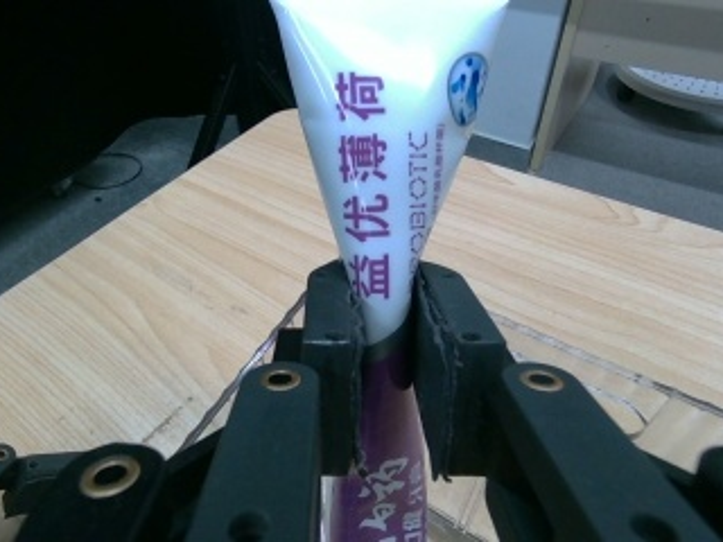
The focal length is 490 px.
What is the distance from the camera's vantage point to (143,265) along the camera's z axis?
0.30m

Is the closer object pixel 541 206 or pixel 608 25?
pixel 541 206

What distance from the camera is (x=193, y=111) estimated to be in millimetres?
1651

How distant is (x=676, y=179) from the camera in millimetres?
1339

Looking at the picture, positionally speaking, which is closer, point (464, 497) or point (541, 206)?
point (464, 497)

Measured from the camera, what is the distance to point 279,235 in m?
0.32

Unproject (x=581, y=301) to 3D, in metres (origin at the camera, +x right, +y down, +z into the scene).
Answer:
(0.121, 0.017, 0.275)

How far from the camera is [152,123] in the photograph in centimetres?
169.0

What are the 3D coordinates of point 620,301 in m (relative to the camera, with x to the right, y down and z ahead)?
(0.141, 0.017, 0.274)

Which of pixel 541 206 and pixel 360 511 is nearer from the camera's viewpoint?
pixel 360 511

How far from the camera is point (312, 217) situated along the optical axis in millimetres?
331

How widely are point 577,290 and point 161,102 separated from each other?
155.8cm

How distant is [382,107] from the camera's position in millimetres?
76

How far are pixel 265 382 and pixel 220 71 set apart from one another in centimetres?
137.5

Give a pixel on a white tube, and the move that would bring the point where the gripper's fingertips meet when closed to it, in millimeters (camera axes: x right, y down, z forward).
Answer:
(385, 145), offset (0, -26, -34)

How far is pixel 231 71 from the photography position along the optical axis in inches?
49.53

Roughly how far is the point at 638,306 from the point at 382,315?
0.764 feet

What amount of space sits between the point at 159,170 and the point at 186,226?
129.7cm
